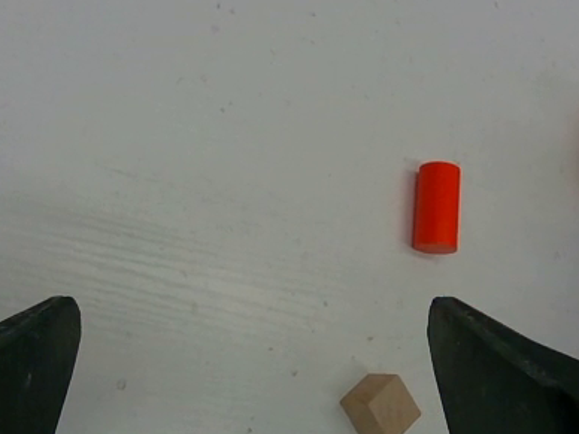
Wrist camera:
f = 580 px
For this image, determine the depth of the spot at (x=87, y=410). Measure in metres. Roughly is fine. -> ~0.24 metres
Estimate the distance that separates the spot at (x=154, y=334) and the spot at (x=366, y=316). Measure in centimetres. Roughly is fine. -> ~12 centimetres
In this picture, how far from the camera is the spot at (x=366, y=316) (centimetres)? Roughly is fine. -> ~32 centimetres
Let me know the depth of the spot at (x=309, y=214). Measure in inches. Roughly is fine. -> ~12 inches
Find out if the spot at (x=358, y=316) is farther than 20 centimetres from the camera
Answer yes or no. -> Yes
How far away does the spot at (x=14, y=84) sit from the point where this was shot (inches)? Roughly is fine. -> ~10 inches
